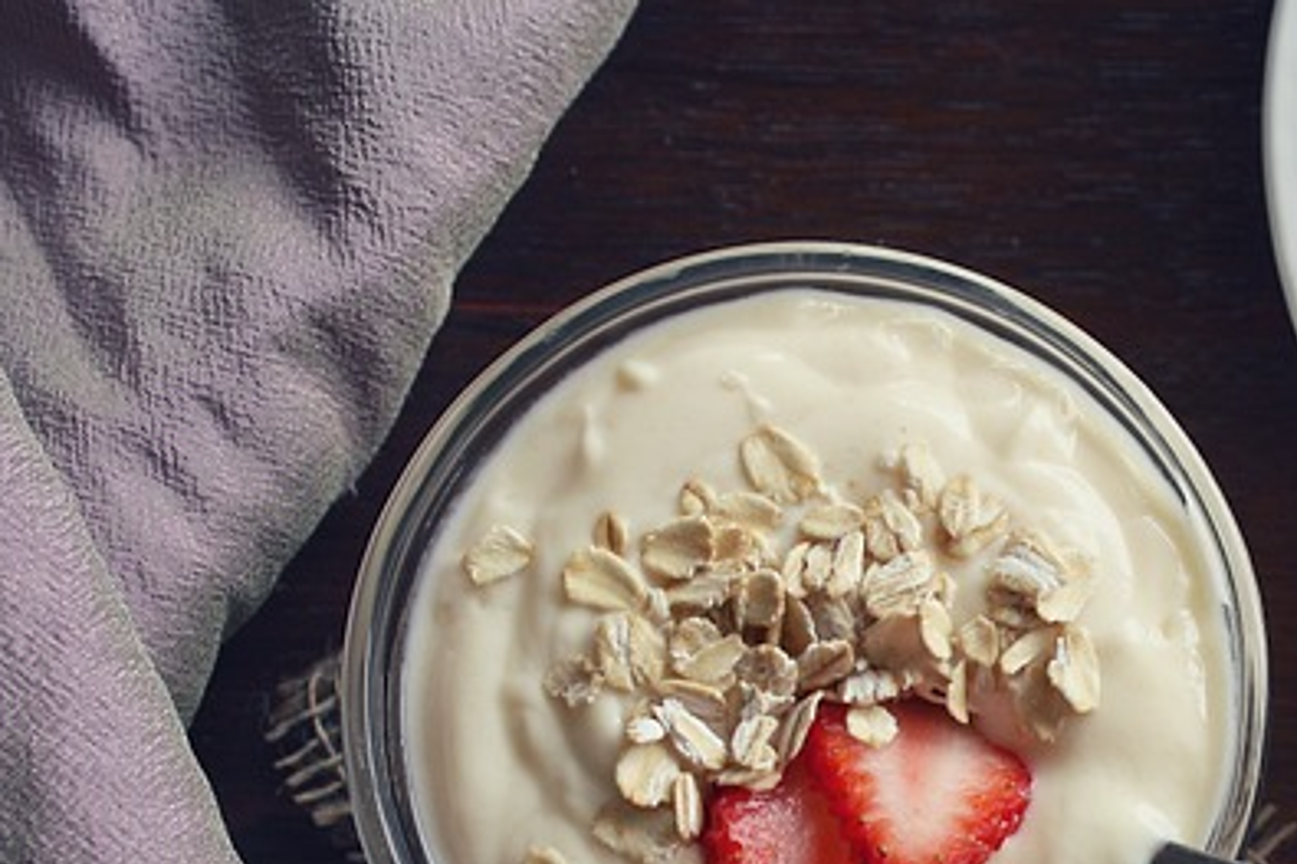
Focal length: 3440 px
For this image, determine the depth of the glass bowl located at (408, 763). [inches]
17.4
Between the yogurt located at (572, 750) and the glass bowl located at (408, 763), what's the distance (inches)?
1.1
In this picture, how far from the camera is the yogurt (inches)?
16.8
